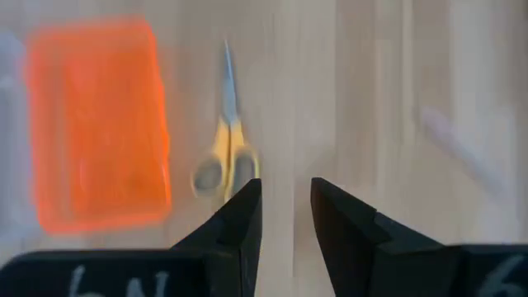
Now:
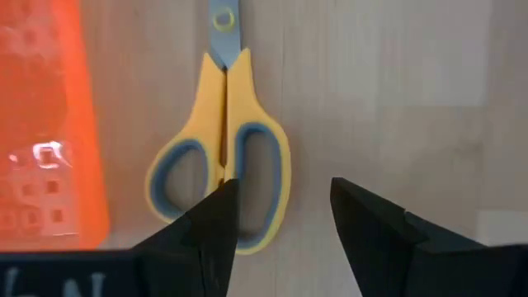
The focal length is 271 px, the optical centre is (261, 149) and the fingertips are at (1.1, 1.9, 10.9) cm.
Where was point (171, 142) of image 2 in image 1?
[204, 156]
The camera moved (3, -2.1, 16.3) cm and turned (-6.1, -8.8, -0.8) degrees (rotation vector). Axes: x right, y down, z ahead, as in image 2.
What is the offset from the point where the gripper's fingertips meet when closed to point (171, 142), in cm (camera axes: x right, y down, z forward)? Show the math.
Same point in image 1: (204, 156)
Lens distortion: small
With the camera's turn undone = (204, 156) rotated by (6.1, 8.8, 0.8) degrees = (246, 127)
Shift in x = 246 − 171 = 75 px
Pixels from centre = 246 − 261 = -15 px
Depth = (focal length × move right − pixels from centre × move ahead) ÷ shift = (271 × 3 − (-15) × 16.3) ÷ 75 = (813 − (-244.5)) ÷ 75 = 1057.5 ÷ 75 = 14.1 cm
Right of the camera = (x − centre x) × depth ÷ focal length = (171 − 261) × 14.1 ÷ 271 = -4.7 cm
Down from the camera = (y − centre y) × depth ÷ focal length = (142 − 149) × 14.1 ÷ 271 = -0.4 cm
From the fingertips = (right, down, depth) − fingertips = (-4.7, -0.4, 14.1) − (1.1, 1.9, 10.9) = (-5.8, -2.3, 3.2) cm
Between the fingers? no
